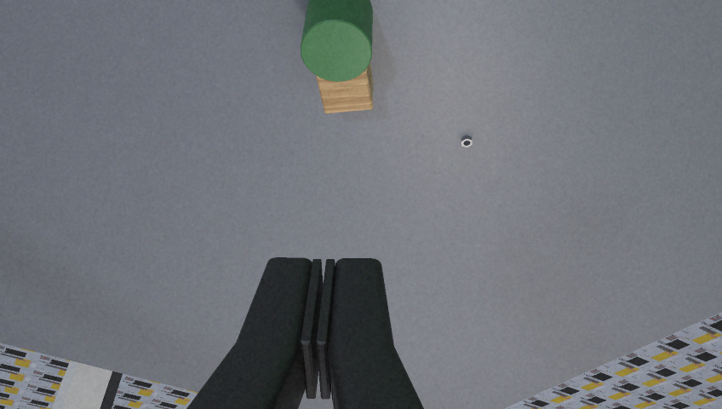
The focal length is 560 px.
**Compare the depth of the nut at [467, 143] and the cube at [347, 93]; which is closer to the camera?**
cube

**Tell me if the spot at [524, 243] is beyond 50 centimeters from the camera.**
yep

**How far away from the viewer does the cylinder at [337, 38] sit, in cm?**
38.1

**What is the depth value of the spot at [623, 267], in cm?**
66.4

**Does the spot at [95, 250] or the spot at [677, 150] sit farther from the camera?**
spot at [95, 250]

